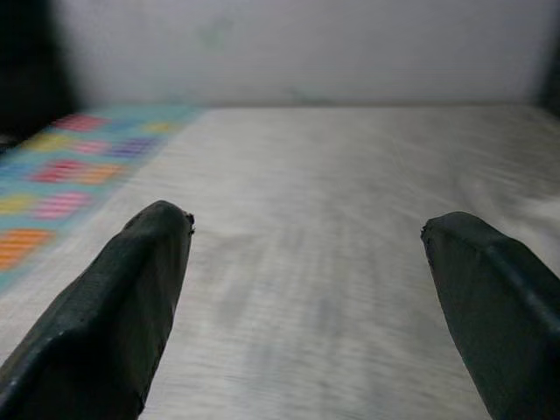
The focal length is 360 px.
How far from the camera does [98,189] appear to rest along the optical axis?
3.144 ft

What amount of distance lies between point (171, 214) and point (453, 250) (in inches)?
2.78

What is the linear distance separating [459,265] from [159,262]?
0.225 ft

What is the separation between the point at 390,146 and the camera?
100.3 cm

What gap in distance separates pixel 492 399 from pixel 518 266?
2.9cm

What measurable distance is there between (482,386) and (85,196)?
1.028 metres

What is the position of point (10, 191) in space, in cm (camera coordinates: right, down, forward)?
(-75.5, -5.0, 99.1)

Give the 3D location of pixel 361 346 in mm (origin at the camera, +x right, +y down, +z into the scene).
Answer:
(115, 196, 508)

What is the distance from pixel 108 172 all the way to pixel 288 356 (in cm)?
79.0

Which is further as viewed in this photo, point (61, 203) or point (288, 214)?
point (61, 203)

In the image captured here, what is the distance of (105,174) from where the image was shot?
1020mm

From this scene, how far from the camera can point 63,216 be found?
873 millimetres

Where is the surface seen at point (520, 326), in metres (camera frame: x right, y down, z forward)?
(0.043, 0.021, 0.064)

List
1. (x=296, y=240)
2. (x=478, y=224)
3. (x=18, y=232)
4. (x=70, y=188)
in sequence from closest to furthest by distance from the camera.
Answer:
(x=478, y=224), (x=296, y=240), (x=18, y=232), (x=70, y=188)

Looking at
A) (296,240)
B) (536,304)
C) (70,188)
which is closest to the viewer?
(536,304)

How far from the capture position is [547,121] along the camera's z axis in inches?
41.28

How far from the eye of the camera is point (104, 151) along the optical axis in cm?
114.3

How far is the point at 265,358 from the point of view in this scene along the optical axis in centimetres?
50.3

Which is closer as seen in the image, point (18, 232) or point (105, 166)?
point (18, 232)

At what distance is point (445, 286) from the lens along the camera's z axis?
9.2 centimetres

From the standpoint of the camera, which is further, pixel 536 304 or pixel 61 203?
pixel 61 203

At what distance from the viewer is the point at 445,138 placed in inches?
40.06

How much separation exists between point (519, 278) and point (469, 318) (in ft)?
0.058
